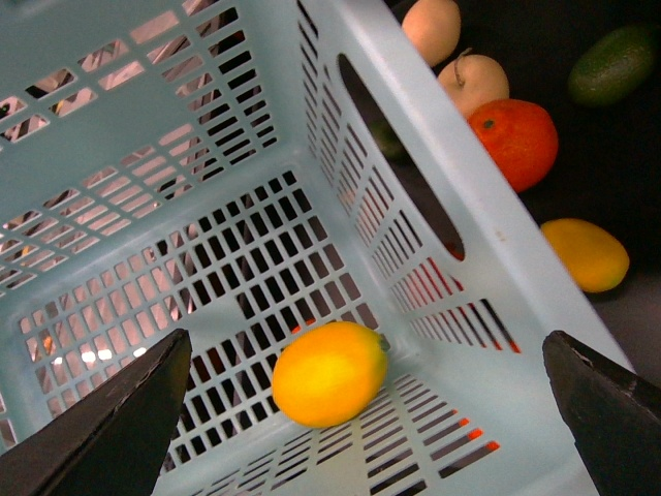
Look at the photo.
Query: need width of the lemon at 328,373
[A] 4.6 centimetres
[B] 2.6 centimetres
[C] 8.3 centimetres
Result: [C] 8.3 centimetres
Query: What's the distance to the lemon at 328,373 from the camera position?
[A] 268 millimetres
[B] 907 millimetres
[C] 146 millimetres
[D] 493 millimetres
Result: [A] 268 millimetres
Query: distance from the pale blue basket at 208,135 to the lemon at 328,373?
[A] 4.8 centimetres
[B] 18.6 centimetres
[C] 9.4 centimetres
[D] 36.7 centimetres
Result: [B] 18.6 centimetres
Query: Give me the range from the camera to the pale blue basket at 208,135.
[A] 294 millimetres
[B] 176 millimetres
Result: [A] 294 millimetres
